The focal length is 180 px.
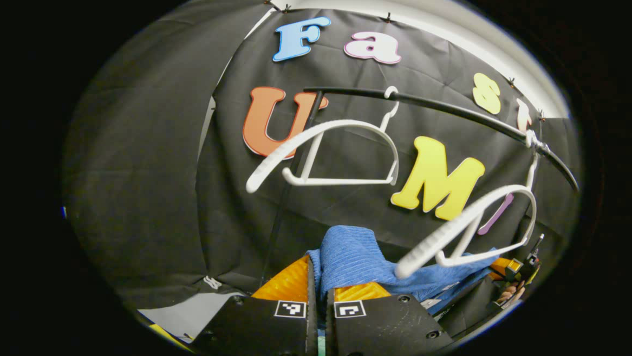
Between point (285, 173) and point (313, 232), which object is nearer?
point (285, 173)

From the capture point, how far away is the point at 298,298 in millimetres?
66

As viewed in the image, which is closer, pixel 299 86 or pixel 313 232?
pixel 299 86

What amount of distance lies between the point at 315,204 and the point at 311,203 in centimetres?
1.6

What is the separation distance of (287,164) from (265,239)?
1.266 ft

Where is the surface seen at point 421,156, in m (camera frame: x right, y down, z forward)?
(0.340, -0.080, 0.484)

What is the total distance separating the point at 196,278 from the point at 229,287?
21.5 centimetres

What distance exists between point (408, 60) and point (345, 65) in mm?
247

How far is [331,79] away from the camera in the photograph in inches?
19.64

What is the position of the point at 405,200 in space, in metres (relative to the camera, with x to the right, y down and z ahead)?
(0.300, 0.084, 0.523)

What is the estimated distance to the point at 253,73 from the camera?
20.03 inches

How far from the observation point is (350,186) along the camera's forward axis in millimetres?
556

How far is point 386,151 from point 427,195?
0.740 ft

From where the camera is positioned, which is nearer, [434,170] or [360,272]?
[360,272]

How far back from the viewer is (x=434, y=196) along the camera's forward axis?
495 millimetres

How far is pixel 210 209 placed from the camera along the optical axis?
66.9 cm

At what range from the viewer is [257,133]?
559 millimetres

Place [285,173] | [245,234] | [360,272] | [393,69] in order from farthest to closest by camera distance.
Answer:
[245,234] > [393,69] > [285,173] > [360,272]

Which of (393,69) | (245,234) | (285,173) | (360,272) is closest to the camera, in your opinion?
(360,272)

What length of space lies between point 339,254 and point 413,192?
509mm

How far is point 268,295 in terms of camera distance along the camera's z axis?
2.64 inches

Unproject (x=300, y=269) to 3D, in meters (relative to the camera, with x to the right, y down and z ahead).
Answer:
(-0.011, 0.069, 0.101)

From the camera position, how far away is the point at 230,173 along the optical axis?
606mm
